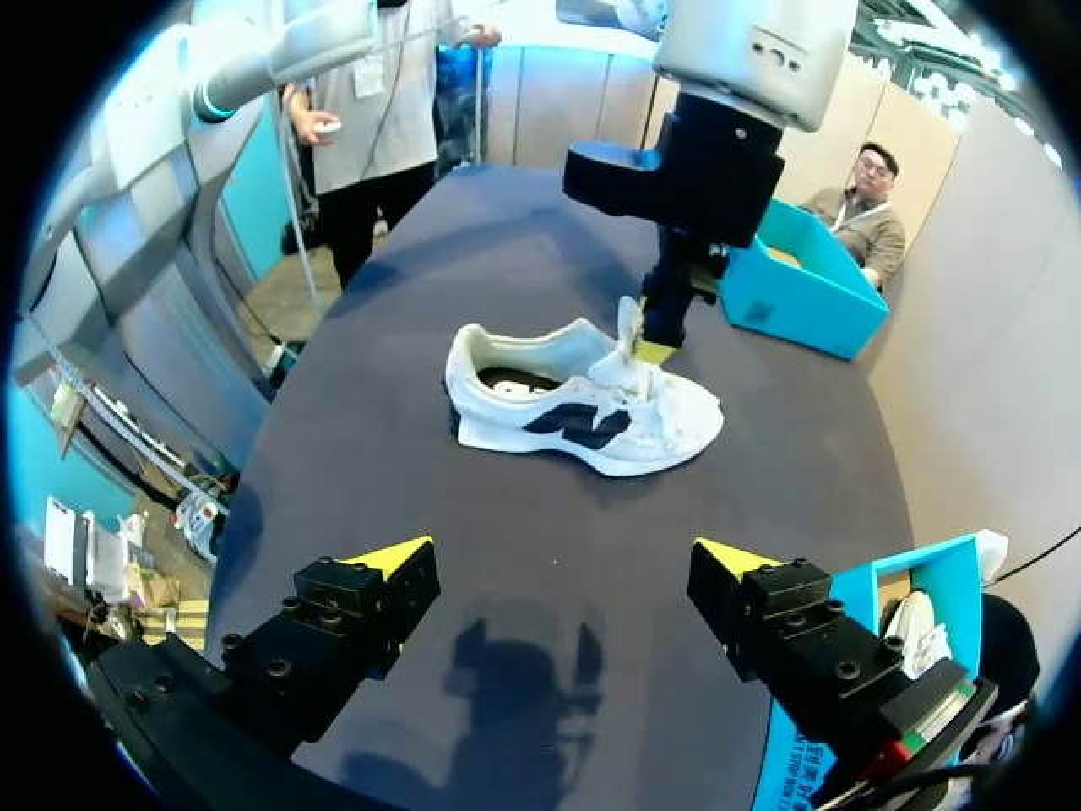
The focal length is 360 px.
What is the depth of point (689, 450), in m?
0.349
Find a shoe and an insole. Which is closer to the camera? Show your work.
Shoe: at (568, 389), depth ≈ 29.6 cm
Insole: at (516, 384), depth ≈ 36.3 cm
Comparison: 29.6 < 36.3
Closer: shoe
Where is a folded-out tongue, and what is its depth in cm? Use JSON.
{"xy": [617, 370], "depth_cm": 30.2}
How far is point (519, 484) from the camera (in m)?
0.352
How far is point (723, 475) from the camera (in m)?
0.377
